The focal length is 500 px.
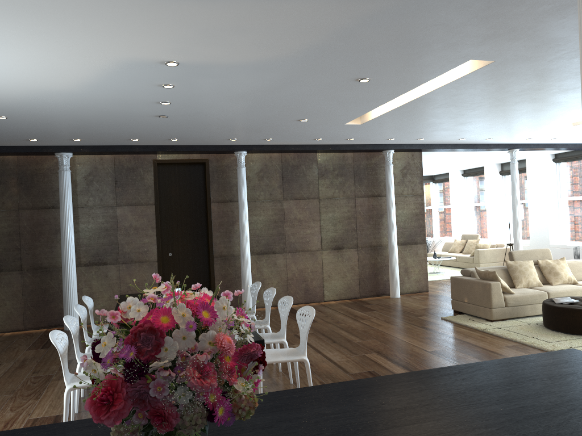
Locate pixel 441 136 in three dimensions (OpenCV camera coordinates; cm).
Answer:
(271, -147, 907)

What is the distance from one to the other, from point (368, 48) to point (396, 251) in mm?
6297

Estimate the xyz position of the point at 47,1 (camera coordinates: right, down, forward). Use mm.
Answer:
(-1449, -1287, 2998)

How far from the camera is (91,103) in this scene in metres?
5.46

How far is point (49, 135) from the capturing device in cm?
724

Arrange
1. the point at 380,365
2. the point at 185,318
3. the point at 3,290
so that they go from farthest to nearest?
the point at 3,290 > the point at 380,365 > the point at 185,318

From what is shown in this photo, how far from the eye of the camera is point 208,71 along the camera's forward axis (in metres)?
4.52

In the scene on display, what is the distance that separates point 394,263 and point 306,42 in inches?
262

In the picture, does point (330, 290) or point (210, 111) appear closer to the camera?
point (210, 111)

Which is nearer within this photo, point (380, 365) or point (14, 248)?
point (380, 365)

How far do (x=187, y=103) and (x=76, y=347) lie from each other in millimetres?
2809

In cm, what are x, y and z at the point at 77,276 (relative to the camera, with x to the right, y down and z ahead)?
(-363, 100, 854)

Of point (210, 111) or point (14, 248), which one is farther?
point (14, 248)

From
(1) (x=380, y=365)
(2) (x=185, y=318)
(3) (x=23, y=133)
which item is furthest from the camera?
(3) (x=23, y=133)

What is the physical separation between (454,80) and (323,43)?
1.96 m

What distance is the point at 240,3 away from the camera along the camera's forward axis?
3.15 metres

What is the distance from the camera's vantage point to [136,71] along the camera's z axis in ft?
14.5

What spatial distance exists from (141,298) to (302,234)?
13.2 ft

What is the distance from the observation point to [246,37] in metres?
3.72

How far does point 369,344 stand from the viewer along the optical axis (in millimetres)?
6375

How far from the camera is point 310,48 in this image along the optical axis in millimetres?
4041

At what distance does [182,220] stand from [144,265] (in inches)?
42.4

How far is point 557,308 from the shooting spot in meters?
6.46
